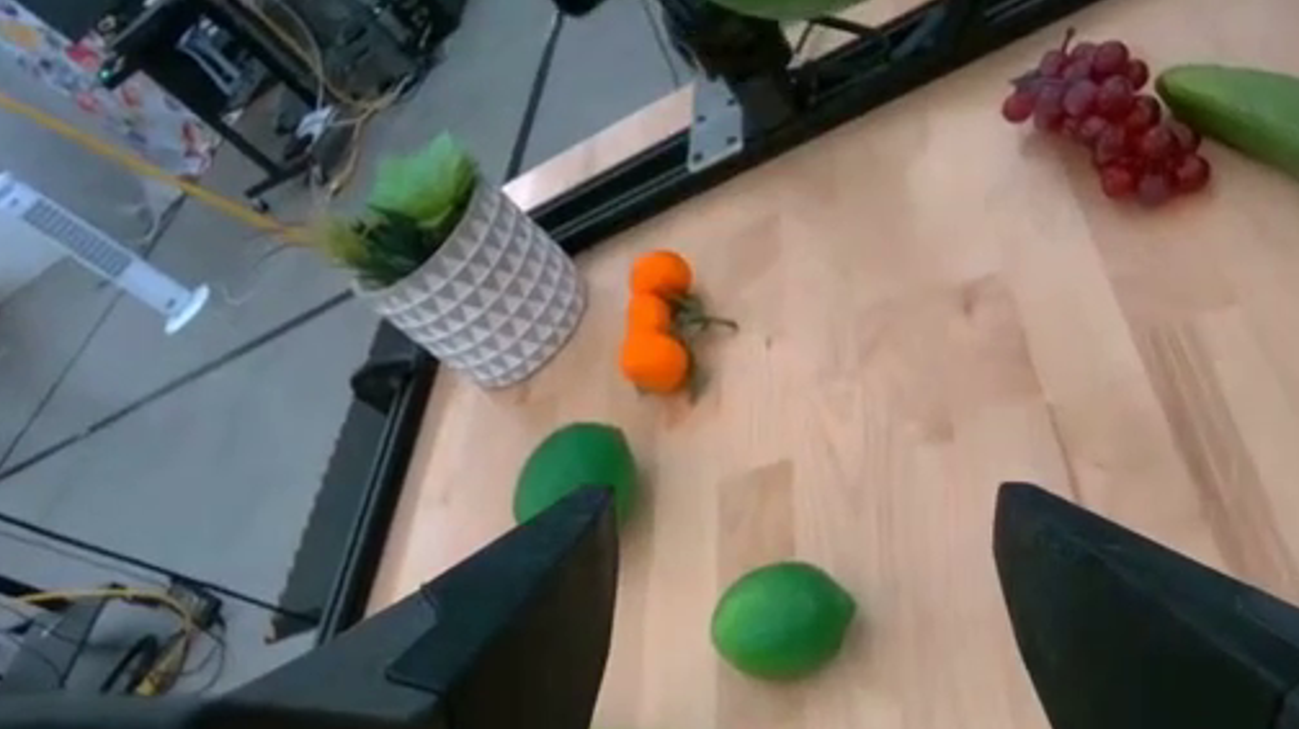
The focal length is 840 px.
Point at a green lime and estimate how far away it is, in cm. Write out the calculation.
Location: (784, 606)
Opposite edges: (737, 666), (828, 575)
Apparent span = √((828 − 737)² + (666 − 575)²) = 129 px
Actual span ≈ 5.9 cm
Depth = focal length × actual span / apparent span = 840 × 5.9 / 129 = 38.4 cm
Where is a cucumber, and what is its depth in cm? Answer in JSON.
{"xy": [1271, 114], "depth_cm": 39.7}
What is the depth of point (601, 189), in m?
0.747
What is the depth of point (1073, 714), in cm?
9.0
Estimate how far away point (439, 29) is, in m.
4.571
